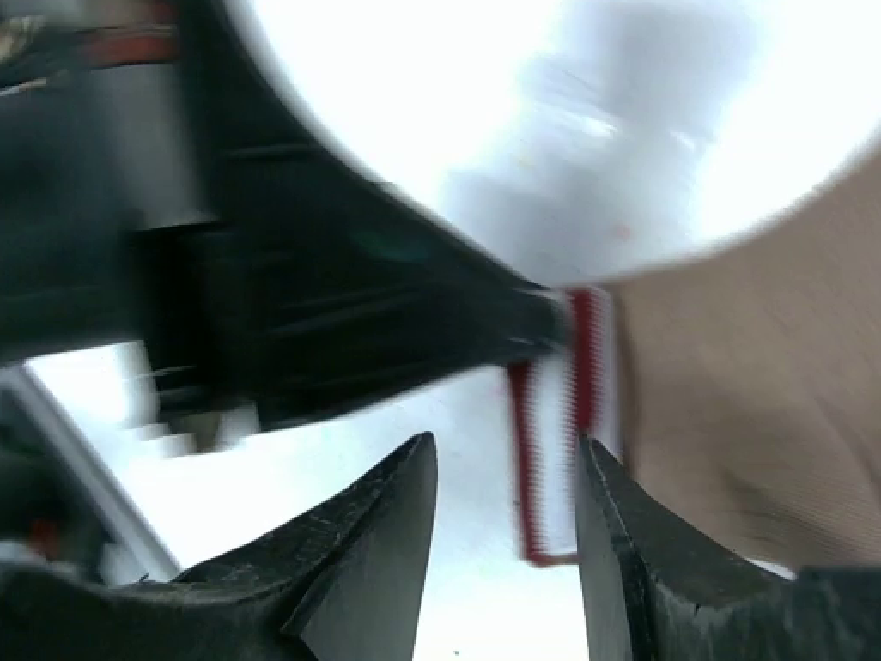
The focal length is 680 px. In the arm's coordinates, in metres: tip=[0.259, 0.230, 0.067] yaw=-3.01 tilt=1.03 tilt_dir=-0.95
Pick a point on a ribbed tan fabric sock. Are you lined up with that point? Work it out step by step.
Ribbed tan fabric sock: at (847, 376)
Where the gripper would land if it went straight down: (640, 430)
Offset right in the image ~ 0.056 m
Offset up in the image ~ 0.017 m
Image right, in the arm's axes = (cos(yaw), sin(yaw)) = (cos(-3.01), sin(-3.01)) = (-0.991, -0.131)
Image up, in the arm's axes = (-sin(yaw), cos(yaw)) = (0.131, -0.991)
Move = offset right * image right + offset up * image up = 0.056 * (-0.991, -0.131) + 0.017 * (0.131, -0.991) = (-0.053, -0.024) m
New position = tip + move = (0.259, 0.230) + (-0.053, -0.024) = (0.206, 0.206) m
Distance to move = sqrt((-0.053)**2 + (-0.024)**2) = 0.058 m
Lined up (within 0.02 m)? 0.058 >= 0.02, so no
